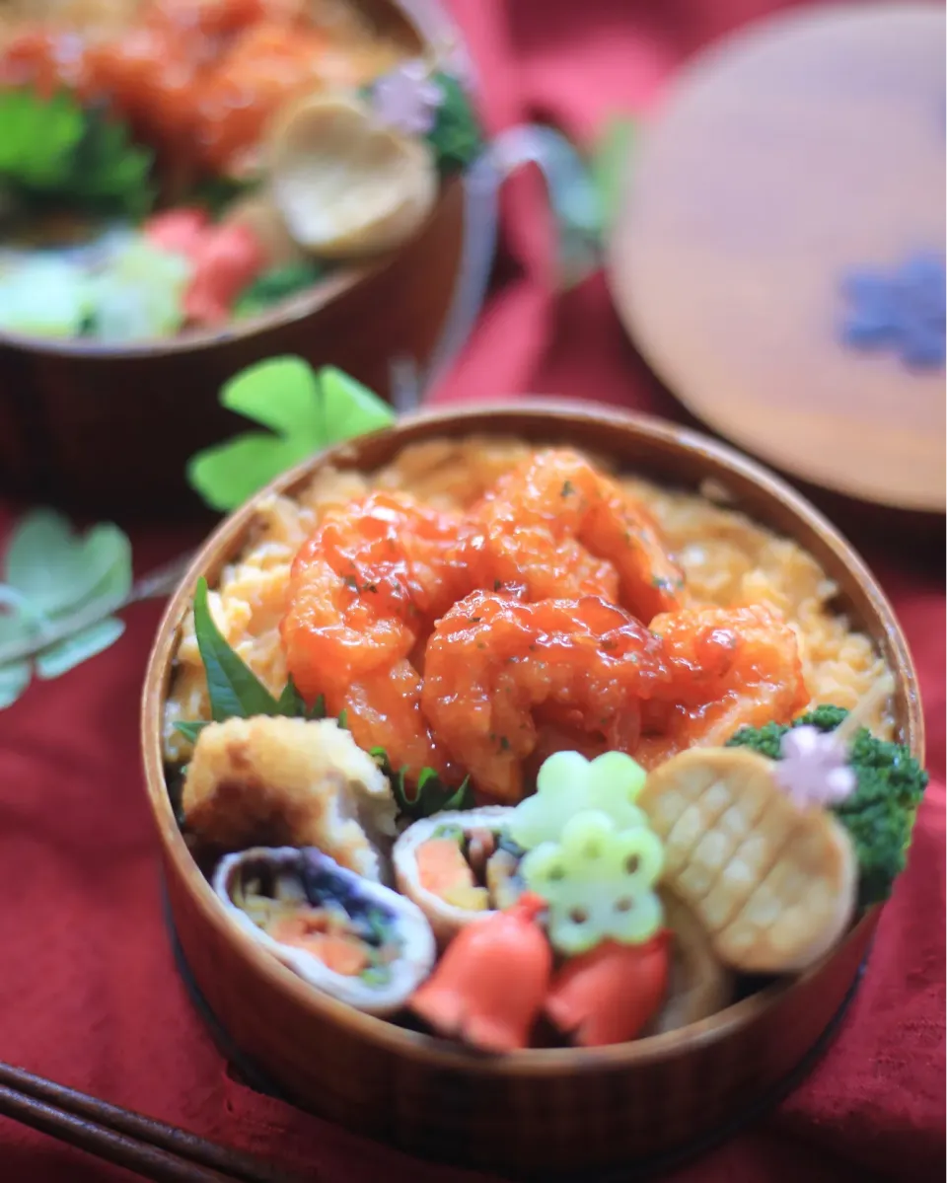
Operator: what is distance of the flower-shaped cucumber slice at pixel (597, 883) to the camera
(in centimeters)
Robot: The depth is 31.5 cm.
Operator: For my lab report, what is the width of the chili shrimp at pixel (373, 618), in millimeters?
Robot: Roughly 29 mm.
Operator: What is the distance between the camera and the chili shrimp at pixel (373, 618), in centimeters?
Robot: Estimated at 36.2 cm.
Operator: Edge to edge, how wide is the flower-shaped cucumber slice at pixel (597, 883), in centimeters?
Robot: 2.4 cm
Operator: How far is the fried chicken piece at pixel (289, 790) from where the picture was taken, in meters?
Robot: Approximately 0.334 m.
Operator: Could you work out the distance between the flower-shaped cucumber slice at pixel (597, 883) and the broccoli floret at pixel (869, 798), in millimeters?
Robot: About 47 mm.
